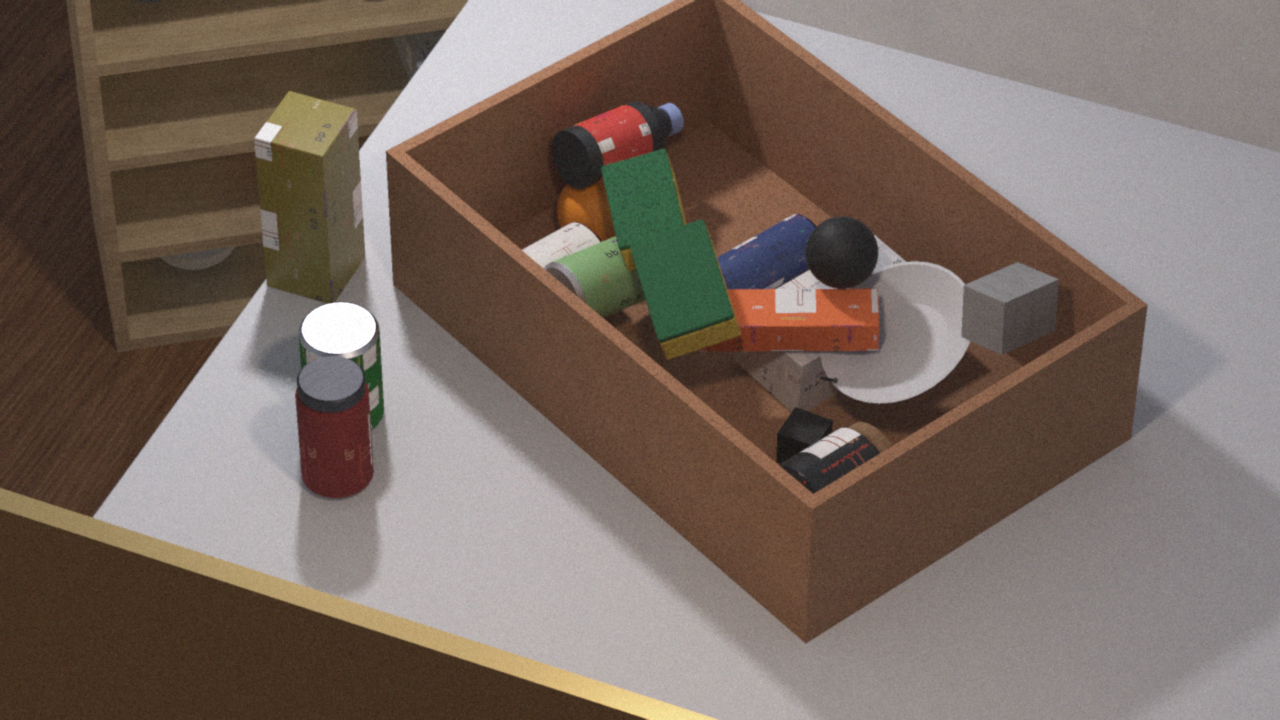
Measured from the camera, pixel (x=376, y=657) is 3.07 m away.
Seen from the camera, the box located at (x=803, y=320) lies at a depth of 3.65 m.
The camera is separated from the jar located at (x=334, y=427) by 3.57 m.
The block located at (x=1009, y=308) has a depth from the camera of 3.57 m.
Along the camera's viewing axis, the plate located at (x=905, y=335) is 3.68 m out.
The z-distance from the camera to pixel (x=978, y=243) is 3.73 m.
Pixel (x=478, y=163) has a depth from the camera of 3.81 m.
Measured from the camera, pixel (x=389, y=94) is 4.97 m away.
